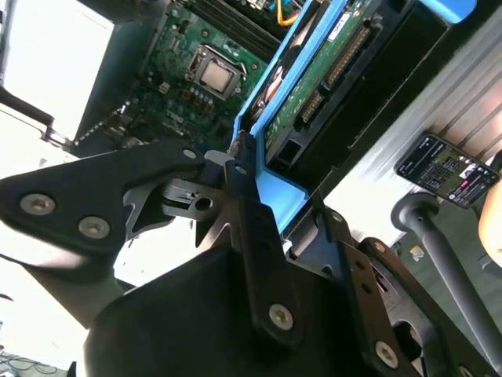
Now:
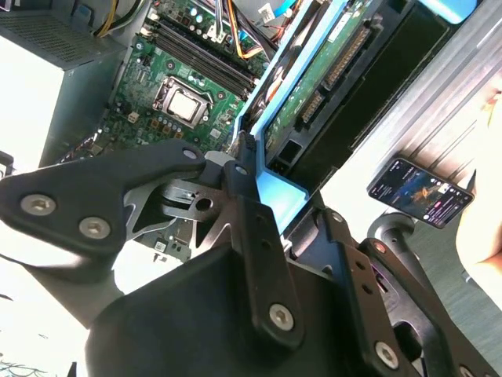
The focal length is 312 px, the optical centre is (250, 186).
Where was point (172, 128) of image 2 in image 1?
[204, 99]
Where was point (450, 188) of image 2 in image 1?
[478, 167]
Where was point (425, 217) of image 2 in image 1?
[451, 196]
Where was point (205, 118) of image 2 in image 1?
[238, 90]
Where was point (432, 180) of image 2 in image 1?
[461, 158]
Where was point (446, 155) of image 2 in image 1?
[476, 133]
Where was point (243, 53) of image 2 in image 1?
[283, 19]
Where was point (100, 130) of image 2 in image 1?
[128, 102]
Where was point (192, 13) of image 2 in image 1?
out of view
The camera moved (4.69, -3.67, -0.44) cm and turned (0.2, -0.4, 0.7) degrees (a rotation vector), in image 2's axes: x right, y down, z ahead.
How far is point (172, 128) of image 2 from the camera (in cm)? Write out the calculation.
In image 1: (204, 99)
Lens distortion: small
With the camera's turn undone = (204, 99) rotated by (-0.2, 0.4, -0.7) degrees = (205, 101)
Parallax in x = 205 - 172 = 33 px
Pixels from centre = 205 - 250 = -45 px
Depth = (focal length * move right - pixels from centre * move ahead) / parallax = (312 * 4.69 - (-45) * (-0.44)) / 33 = (1463.28 - 19.8) / 33 = 1443.48 / 33 = 43.7 cm
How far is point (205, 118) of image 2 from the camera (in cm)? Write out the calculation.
In image 1: (238, 90)
Lens distortion: small
With the camera's turn undone = (238, 90) rotated by (-0.2, 0.4, -0.7) degrees = (239, 91)
Parallax in x = 239 - 205 = 34 px
Pixels from centre = 239 - 250 = -11 px
Depth = (focal length * move right - pixels from centre * move ahead) / parallax = (312 * 4.69 - (-11) * (-0.44)) / 34 = (1463.28 - 4.84) / 34 = 1458.44 / 34 = 42.9 cm
